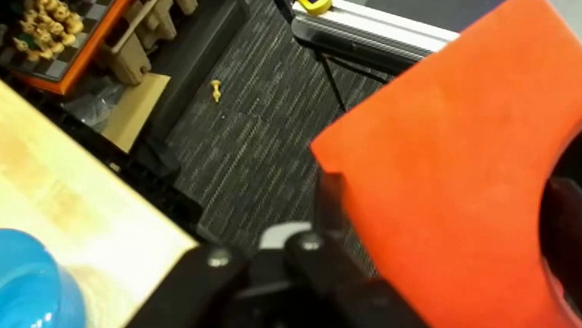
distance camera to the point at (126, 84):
170.0cm
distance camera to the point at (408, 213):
14.8cm
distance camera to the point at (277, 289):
11.4cm
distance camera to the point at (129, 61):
162.5cm
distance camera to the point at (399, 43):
51.8cm
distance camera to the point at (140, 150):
167.8cm
